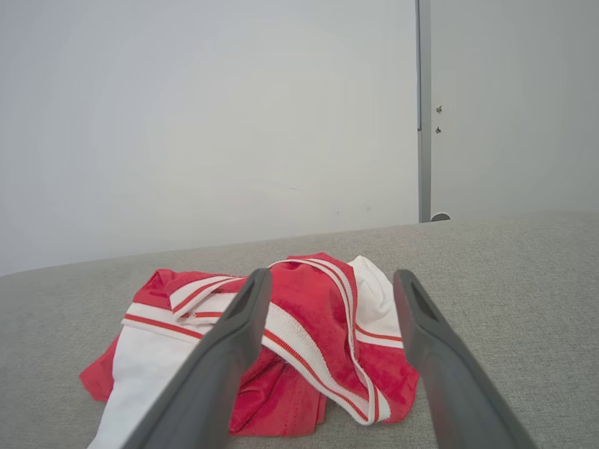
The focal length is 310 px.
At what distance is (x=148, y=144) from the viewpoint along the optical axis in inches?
24.14

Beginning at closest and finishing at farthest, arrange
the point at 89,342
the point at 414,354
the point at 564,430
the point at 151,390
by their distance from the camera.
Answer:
1. the point at 414,354
2. the point at 564,430
3. the point at 151,390
4. the point at 89,342

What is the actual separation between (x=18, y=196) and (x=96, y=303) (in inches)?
19.49

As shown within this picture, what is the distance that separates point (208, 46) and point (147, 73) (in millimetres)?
120

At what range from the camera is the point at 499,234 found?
354 millimetres

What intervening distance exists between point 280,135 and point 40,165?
1.623ft

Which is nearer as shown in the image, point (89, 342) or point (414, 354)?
point (414, 354)

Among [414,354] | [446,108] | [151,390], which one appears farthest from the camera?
[446,108]

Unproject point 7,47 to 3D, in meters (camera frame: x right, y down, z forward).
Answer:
(-0.516, -0.314, 0.560)

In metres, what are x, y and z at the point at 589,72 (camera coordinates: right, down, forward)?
(0.518, -0.274, 0.488)

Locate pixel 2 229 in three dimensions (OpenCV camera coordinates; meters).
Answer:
(-0.671, 0.010, 0.735)

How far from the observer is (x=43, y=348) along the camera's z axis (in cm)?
32.5

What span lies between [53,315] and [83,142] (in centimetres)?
38.1

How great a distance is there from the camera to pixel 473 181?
601 mm

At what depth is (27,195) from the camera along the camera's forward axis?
688mm

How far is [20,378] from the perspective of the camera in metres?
0.29

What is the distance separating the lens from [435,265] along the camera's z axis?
31.5 cm

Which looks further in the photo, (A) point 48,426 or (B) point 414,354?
(A) point 48,426

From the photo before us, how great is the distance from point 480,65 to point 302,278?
54.0 cm

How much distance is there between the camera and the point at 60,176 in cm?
66.2

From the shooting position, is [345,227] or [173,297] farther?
[345,227]

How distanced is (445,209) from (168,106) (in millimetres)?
578

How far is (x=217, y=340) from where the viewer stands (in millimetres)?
79
